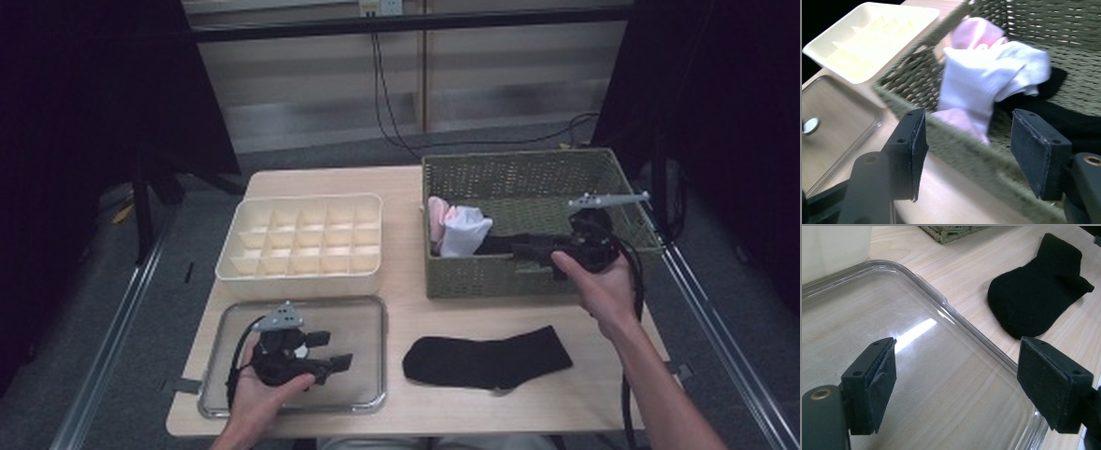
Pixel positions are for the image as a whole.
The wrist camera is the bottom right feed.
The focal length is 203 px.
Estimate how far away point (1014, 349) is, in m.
0.193
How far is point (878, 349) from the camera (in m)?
0.085
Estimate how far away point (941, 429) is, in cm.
13.4
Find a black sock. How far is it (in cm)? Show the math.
Position in the image: (1038, 296)
Endpoints: (1021, 267), (1061, 313)
Size in the image = √((1061 − 1021)² + (313 − 267)²) = 61 px
Actual size ≈ 7.8 cm
Distance = focal length × actual size ÷ size in the image = 203 × 7.8 ÷ 61 = 26.0 cm
